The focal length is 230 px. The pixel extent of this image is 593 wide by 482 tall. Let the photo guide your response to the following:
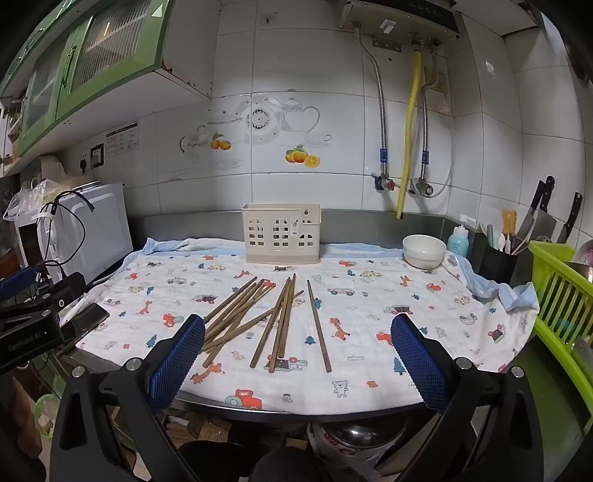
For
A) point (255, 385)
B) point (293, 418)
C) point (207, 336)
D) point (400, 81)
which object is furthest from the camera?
point (400, 81)

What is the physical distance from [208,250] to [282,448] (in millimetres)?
701

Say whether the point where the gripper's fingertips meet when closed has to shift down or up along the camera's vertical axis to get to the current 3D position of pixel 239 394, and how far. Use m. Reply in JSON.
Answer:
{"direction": "down", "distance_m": 0.139}

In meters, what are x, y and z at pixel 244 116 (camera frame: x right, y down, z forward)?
(-0.150, -0.396, 0.569)

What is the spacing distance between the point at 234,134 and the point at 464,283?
754mm

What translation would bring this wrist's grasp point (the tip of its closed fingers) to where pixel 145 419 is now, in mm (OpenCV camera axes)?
(-43, 10, -89)

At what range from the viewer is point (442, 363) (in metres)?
0.065

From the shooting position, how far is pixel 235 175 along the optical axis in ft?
2.095

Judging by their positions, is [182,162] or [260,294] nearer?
[260,294]

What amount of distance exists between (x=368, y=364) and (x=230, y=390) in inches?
7.46

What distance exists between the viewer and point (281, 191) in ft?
2.161

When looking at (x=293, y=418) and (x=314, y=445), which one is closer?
(x=293, y=418)

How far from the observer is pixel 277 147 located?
60.8cm

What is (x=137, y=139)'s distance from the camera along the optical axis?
1.875ft

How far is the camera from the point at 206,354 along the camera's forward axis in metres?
0.296

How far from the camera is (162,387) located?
0.202 feet

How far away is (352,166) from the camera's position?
24.72 inches

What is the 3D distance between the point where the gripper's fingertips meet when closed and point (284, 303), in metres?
0.287

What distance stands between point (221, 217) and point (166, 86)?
0.416m

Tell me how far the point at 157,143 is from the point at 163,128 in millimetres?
55

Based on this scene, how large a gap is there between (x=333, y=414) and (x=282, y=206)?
499 mm

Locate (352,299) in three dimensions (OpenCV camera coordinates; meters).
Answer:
(0.112, 0.092, 0.437)

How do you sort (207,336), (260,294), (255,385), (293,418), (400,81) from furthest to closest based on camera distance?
(400,81), (260,294), (207,336), (255,385), (293,418)

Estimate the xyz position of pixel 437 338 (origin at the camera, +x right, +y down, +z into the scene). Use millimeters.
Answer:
(238, 145, 310)

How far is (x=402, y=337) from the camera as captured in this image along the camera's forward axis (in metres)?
0.094

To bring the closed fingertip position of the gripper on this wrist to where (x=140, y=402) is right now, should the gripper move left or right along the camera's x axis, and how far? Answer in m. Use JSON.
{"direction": "left", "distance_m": 0.048}

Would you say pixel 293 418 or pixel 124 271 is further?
pixel 124 271
